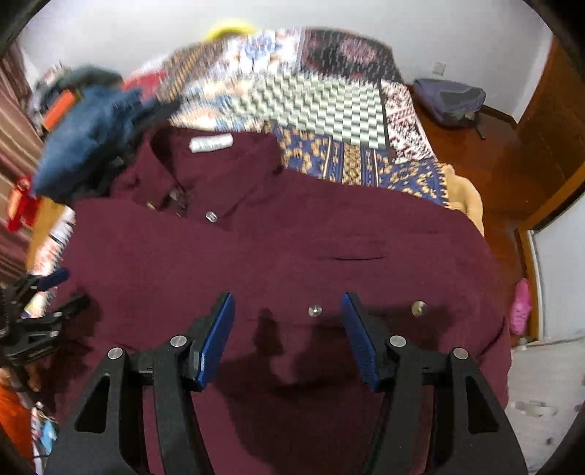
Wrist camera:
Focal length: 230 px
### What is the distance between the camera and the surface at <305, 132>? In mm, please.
Around 302 millimeters.

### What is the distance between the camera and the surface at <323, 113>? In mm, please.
Around 335 millimeters.

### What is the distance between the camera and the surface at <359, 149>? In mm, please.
Around 300 millimeters.

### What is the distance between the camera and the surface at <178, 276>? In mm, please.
Around 209 millimeters.

